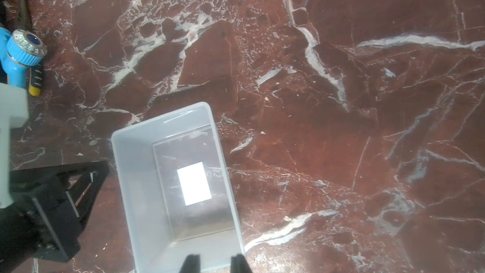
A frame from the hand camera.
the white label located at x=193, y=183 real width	3.6 cm.
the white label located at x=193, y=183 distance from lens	27.1 cm.
